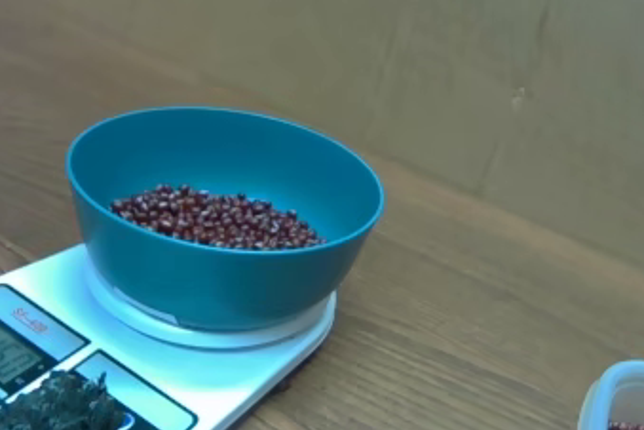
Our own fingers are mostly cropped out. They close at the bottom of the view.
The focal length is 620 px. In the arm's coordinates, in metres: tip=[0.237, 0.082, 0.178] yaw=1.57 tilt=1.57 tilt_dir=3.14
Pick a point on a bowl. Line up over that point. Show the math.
Bowl: pixel (217, 149)
Where the gripper would land: below the picture
Error right in the picture ≈ -0.104 m
Error up in the picture ≈ 0.310 m
Picture right, in the arm's axes = (cos(yaw), sin(yaw)) = (cos(1.57), sin(1.57)) = (0.001, 1.000)
Picture up, in the arm's axes = (-sin(yaw), cos(yaw)) = (-1.000, 0.001)
Move = error right · picture right + error up · picture up = -0.104 · (0.001, 1.000) + 0.310 · (-1.000, 0.001) = (-0.310, -0.104) m
New position = tip + move = (0.237, 0.082) + (-0.310, -0.104) = (-0.073, -0.022) m
Length of the move = √((-0.310)² + (-0.104)²) = 0.327 m
Already lined up (within 0.02 m)? 0.327 ≥ 0.02, so no
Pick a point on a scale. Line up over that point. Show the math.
Scale: pixel (44, 320)
Where the gripper would land: below the picture
Error right in the picture ≈ -0.148 m
Error up in the picture ≈ 0.184 m
Picture right, in the arm's axes = (cos(yaw), sin(yaw)) = (cos(1.57), sin(1.57)) = (0.001, 1.000)
Picture up, in the arm's axes = (-sin(yaw), cos(yaw)) = (-1.000, 0.001)
Move = error right · picture right + error up · picture up = -0.148 · (0.001, 1.000) + 0.184 · (-1.000, 0.001) = (-0.184, -0.148) m
New position = tip + move = (0.237, 0.082) + (-0.184, -0.148) = (0.053, -0.066) m
Length of the move = √((-0.184)² + (-0.148)²) = 0.236 m
Already lined up (within 0.02 m)? 0.236 ≥ 0.02, so no
